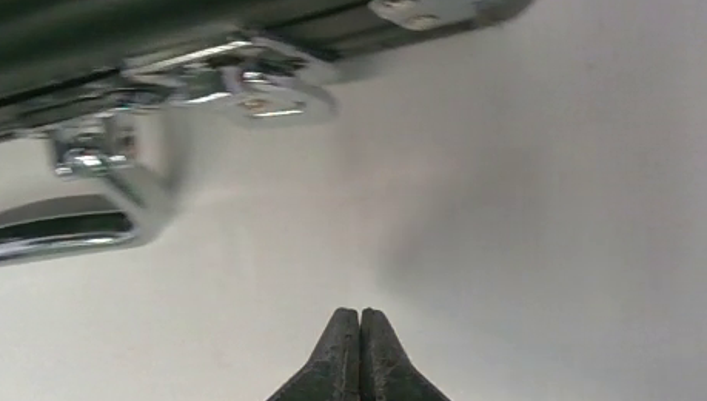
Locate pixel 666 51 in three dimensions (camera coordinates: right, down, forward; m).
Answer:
(0.065, -0.031, 0.137)

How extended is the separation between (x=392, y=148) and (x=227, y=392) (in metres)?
0.080

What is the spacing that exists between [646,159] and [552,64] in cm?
2.9

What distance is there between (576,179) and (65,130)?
112 millimetres

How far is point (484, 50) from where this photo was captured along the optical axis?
15.0 cm

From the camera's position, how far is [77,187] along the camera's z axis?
0.186 m

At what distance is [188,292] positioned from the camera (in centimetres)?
18.0

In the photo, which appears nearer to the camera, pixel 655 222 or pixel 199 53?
pixel 199 53

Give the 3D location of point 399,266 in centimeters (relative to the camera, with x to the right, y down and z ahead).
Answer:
(1.1, 1.6, 15.9)

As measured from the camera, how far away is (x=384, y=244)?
16.0cm

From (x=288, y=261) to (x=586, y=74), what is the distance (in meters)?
0.083

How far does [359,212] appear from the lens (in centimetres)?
16.2

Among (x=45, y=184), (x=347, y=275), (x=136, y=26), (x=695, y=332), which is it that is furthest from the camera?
(x=45, y=184)

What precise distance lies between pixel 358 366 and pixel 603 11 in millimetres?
91

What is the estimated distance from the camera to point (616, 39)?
0.460ft

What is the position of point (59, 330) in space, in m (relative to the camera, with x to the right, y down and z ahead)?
(-0.087, 0.039, 0.196)

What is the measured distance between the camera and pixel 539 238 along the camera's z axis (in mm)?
148

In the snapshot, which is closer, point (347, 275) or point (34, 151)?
point (347, 275)

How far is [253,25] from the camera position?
113 mm

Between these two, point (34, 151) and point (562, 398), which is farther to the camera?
point (34, 151)

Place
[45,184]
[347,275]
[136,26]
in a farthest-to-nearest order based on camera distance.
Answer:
[45,184] > [347,275] > [136,26]

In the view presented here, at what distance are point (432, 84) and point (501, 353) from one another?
64 millimetres

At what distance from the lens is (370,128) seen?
0.524 ft
